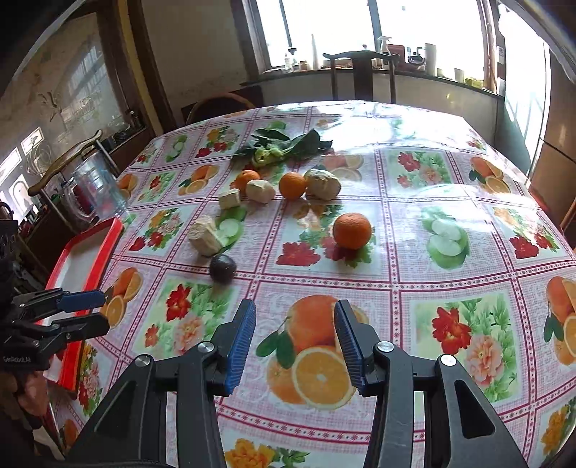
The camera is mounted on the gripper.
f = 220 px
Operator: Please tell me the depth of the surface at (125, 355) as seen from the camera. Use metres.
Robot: 0.159 metres
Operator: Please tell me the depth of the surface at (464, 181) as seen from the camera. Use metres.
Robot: 0.236 metres
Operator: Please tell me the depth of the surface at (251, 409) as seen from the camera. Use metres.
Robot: 0.124 metres
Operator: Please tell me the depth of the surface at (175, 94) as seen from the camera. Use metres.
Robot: 1.355 metres
